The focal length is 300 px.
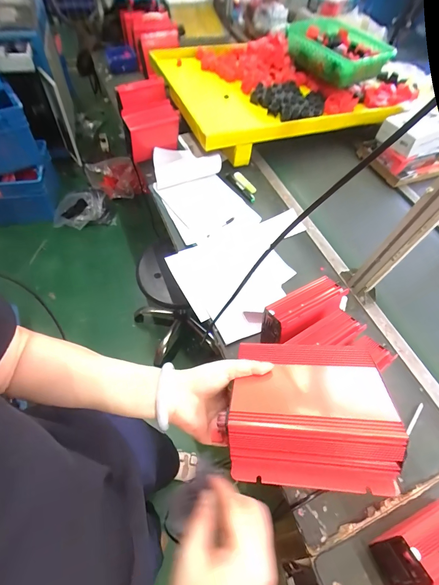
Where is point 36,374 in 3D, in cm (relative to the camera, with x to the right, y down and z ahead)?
(-19.6, 8.8, 31.9)

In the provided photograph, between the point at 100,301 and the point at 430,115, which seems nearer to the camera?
the point at 430,115

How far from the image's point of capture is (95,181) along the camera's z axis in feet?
5.367

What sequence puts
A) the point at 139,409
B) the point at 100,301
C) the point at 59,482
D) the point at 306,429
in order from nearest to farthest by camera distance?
the point at 59,482
the point at 306,429
the point at 139,409
the point at 100,301

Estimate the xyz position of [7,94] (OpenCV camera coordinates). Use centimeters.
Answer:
(-84.1, -78.7, 118.3)

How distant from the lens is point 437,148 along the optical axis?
0.999 meters

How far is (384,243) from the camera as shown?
653 mm

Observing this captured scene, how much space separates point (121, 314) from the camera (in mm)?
1514

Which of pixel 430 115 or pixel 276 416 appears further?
pixel 430 115

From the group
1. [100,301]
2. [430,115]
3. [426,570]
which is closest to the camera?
[426,570]

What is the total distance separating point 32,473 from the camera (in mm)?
203

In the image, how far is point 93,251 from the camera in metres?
1.579

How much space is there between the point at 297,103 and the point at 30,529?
3.879 ft

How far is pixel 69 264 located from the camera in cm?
157.3

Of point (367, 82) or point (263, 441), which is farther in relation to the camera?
point (367, 82)

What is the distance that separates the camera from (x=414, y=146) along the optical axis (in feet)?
3.293

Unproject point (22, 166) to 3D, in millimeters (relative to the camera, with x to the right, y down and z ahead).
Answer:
(-907, -581, 1369)

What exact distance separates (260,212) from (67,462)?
865 mm

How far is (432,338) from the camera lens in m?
0.950

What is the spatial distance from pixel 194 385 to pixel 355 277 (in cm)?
58.5

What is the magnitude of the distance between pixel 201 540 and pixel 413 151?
122.6 cm

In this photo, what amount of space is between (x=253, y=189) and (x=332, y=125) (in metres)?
0.358

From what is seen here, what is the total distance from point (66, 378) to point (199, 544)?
204mm
